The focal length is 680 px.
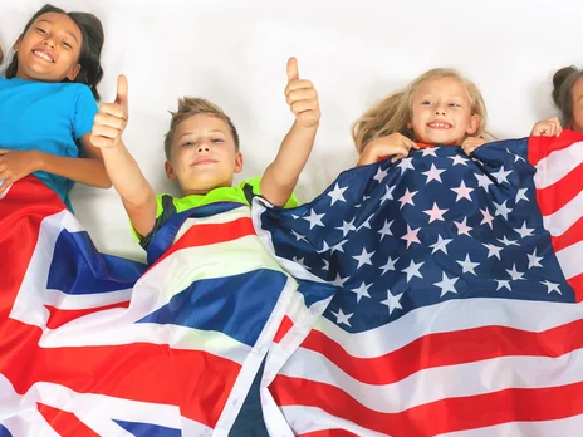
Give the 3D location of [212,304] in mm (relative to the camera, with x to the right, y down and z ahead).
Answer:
(-135, 148, 1168)

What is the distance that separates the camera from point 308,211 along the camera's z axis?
4.32 ft

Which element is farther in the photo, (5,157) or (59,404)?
(5,157)

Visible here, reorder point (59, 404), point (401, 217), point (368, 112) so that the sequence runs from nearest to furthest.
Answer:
1. point (59, 404)
2. point (401, 217)
3. point (368, 112)

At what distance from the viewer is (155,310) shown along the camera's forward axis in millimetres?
1182

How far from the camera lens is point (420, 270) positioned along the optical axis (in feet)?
3.99

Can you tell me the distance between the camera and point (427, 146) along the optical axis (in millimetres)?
1480

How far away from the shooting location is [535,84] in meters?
1.74

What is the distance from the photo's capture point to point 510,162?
1369 mm

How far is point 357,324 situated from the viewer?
121 cm

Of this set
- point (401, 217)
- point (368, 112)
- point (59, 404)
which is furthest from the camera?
point (368, 112)

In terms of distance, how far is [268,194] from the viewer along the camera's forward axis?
4.44ft

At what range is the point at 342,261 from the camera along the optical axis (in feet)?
4.23

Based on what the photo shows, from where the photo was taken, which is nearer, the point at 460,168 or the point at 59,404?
the point at 59,404

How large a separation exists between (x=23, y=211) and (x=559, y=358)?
97 centimetres

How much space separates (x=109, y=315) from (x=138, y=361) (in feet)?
0.32

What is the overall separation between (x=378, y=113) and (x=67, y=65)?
0.74 metres

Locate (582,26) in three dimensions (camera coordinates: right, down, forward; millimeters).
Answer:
(765, -504, 1828)

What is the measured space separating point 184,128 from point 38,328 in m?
0.51

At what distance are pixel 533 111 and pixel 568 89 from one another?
0.10 metres

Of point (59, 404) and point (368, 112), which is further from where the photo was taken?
point (368, 112)

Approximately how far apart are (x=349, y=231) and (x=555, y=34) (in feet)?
3.03

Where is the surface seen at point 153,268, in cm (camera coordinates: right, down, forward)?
(-25, 9, 123)
